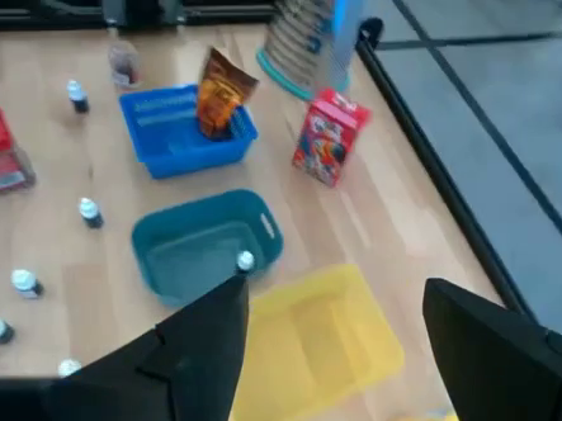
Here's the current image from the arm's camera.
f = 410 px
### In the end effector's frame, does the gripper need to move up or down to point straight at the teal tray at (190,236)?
Shift down.

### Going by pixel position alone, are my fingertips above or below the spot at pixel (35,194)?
In the shot, the fingertips are below the spot at pixel (35,194).

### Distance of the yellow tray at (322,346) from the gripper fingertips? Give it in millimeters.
388mm, roughly.

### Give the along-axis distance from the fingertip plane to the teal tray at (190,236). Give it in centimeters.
37.6cm forward.

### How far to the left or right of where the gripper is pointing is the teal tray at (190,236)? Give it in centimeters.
It comes to 14.9cm left.

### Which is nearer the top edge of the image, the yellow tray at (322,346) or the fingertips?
The fingertips are closer to the top edge than the yellow tray at (322,346).

